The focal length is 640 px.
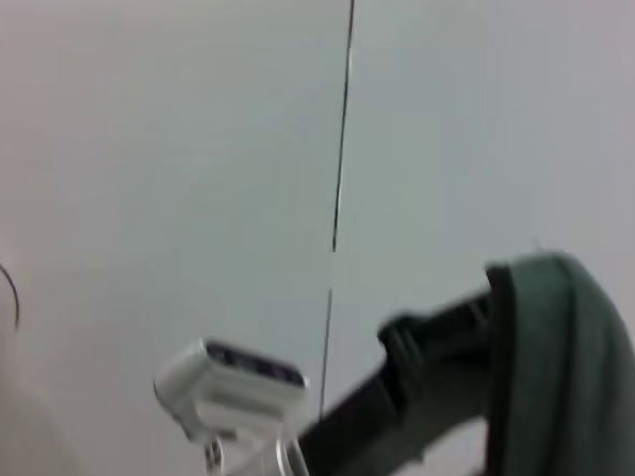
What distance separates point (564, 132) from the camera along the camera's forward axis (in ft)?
2.377

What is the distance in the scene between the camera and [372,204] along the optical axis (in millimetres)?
719

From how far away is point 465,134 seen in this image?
28.41 inches

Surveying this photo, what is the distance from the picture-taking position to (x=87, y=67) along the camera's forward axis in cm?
71.8

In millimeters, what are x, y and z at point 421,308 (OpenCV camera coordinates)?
(116, 78, 715)

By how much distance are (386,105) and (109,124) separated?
30.4 cm

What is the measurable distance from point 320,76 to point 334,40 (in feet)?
0.137

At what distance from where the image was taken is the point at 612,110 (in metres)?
0.724

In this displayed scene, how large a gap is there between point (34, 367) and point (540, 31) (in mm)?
661

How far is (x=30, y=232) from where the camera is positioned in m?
0.706

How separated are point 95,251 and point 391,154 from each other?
1.118 feet

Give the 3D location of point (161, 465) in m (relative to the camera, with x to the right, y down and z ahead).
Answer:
(-0.167, 0.244, 0.701)

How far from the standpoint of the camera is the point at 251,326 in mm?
706

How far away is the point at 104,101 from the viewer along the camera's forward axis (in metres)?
0.715

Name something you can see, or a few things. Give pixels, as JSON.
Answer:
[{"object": "towel", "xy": [566, 375]}]
